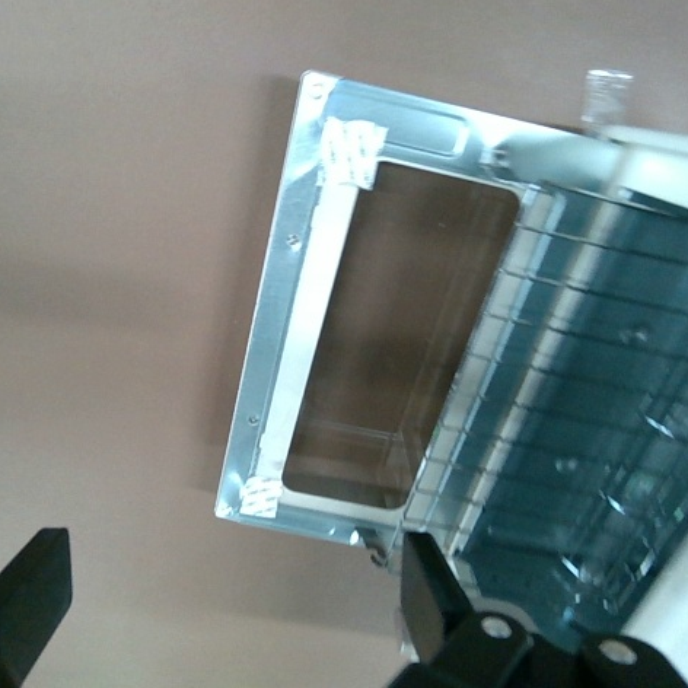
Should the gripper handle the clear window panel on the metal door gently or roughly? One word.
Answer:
Gently
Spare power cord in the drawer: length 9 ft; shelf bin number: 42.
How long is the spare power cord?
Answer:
9 ft
vertical offset, wrist-cam image, gripper line to the spot at pixel <315, 301>
No need to be exact.
Answer:
up: 5 cm
What's the along-axis gap between the gripper tips and the spot at pixel <315, 301>? No need to be exact.
Answer:
18 cm
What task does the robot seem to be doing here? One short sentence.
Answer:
It seems to be opening or closing the door of a small metal oven-like appliance.
Left or right: which way must the jaws travel to line up with the spot at pixel <315, 301>?
Answer:
right
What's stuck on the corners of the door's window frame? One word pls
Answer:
Tape
